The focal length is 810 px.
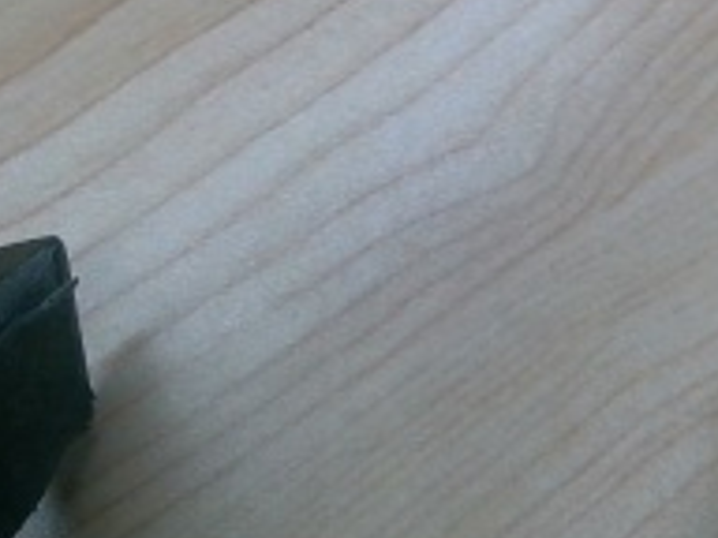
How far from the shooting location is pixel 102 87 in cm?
11.8

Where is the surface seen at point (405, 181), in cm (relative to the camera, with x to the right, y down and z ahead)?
(0.6, -1.2, 10.8)

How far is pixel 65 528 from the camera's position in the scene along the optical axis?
0.307ft

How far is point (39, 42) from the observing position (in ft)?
0.399

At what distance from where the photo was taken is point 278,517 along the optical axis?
0.092 m

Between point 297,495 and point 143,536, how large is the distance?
0.058 feet

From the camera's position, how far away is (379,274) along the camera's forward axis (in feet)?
0.339

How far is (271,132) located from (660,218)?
2.10 inches

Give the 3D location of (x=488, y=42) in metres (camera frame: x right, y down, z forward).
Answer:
(0.019, -0.033, 0.117)

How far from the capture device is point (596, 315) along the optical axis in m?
0.099

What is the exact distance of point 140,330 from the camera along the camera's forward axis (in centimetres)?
10.2

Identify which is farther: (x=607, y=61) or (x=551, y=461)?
(x=607, y=61)

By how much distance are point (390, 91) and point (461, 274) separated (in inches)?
1.16

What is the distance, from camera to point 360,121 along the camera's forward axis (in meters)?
0.113

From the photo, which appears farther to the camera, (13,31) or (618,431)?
(13,31)

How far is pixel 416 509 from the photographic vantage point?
0.091 m

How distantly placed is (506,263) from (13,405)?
59 millimetres

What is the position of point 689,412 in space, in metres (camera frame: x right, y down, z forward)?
(0.039, 0.017, 0.093)

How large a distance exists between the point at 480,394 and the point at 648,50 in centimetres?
5.7

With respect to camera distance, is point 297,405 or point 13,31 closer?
point 297,405

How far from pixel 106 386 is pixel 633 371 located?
0.208 feet
